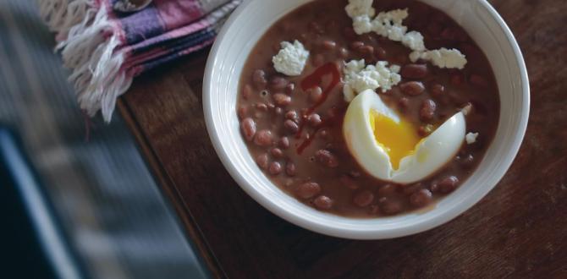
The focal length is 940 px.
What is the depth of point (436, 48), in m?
0.480
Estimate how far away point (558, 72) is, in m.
0.482
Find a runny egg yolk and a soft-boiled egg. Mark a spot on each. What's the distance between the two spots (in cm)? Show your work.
Runny egg yolk: pixel (393, 136), depth ≈ 46.3 cm
Soft-boiled egg: pixel (398, 141), depth ≈ 46.2 cm
Difference in the image plane ≈ 0.3 cm
Depth difference = 46.3 - 46.2 = 0.1 cm
Total distance = sqrt(difference in the image plane^2 + depth difference^2) = sqrt(0.3^2 + 0.1^2) = 0.3 cm
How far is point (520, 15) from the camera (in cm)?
49.3
